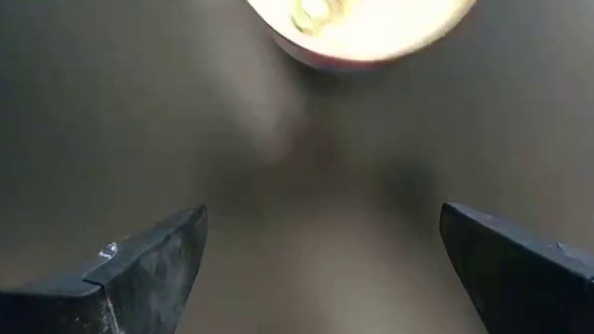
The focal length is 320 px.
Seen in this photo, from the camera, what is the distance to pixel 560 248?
0.235 ft

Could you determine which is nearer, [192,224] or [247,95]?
[192,224]

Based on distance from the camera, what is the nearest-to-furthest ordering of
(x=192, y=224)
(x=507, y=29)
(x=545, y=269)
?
(x=545, y=269) < (x=192, y=224) < (x=507, y=29)

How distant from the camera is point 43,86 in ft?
0.500

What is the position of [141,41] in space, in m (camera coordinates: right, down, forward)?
(-0.072, -0.058, 0.149)

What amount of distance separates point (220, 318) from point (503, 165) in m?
0.154

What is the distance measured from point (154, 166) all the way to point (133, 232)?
3.4cm

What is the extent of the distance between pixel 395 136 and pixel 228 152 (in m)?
0.078

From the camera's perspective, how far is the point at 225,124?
0.494ft

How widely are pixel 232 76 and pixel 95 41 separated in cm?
6.7

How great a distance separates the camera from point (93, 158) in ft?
0.506

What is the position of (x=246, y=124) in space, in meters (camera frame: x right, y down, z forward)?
(-0.024, -0.020, 0.150)

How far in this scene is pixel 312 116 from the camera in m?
0.149

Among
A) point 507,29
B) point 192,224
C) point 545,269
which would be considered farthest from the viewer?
point 507,29

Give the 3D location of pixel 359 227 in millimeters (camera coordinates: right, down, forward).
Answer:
(30, 29, 152)

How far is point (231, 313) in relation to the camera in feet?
0.517

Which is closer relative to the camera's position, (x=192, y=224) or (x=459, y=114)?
(x=192, y=224)

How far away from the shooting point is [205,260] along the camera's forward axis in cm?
15.6

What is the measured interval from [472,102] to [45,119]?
0.201 m

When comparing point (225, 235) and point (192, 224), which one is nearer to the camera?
point (192, 224)

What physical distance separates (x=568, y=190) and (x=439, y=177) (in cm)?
6.1

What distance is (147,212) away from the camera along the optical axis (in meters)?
0.155

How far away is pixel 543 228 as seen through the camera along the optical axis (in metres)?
0.148
